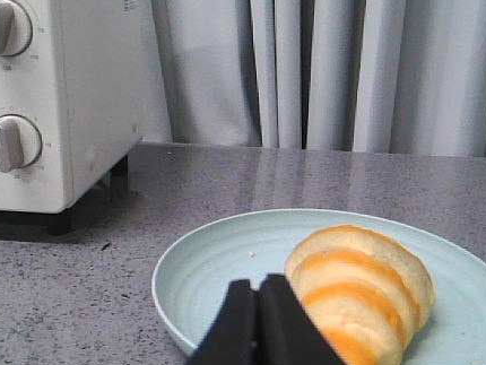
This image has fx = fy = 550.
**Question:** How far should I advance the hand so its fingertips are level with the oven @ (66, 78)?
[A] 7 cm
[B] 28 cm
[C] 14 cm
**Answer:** [B] 28 cm

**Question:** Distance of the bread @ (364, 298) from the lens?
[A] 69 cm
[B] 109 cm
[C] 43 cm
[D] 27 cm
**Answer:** [D] 27 cm

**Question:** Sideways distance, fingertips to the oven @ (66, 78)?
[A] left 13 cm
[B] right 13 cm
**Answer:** [A] left 13 cm

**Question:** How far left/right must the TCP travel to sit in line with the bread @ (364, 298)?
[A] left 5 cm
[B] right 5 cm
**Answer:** [B] right 5 cm

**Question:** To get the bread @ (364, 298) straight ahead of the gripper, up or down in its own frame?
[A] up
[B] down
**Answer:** [B] down

